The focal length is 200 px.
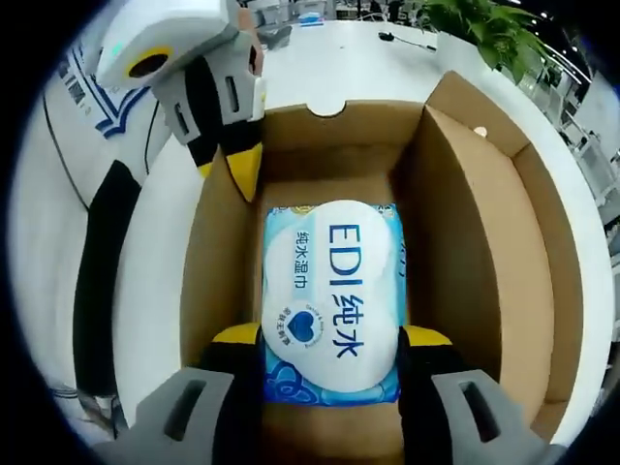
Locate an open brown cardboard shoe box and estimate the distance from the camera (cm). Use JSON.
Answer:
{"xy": [465, 224], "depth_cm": 9.4}

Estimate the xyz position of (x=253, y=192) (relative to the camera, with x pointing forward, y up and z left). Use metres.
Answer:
(0.152, 0.035, 0.057)

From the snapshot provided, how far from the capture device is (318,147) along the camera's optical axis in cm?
15.7

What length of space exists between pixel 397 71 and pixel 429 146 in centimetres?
37.4

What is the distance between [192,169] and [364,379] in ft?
1.01

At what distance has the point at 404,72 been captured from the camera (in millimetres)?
322

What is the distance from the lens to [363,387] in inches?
3.23

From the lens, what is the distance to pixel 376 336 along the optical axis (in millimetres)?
91

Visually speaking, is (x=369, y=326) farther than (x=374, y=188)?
No

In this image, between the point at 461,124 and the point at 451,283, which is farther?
the point at 461,124

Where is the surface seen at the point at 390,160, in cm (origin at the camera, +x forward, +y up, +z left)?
(17.3, 7.1, -6.1)

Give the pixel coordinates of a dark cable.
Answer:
(407, 41)

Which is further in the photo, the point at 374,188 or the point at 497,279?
the point at 374,188

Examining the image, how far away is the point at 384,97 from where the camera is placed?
26.9 centimetres

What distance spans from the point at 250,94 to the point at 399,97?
0.28 meters

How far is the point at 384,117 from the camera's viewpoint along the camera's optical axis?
0.428 feet

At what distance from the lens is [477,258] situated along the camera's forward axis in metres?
0.08

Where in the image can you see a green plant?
[483,29]

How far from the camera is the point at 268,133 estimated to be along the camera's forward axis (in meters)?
0.14

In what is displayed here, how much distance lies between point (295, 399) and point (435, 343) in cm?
7.9
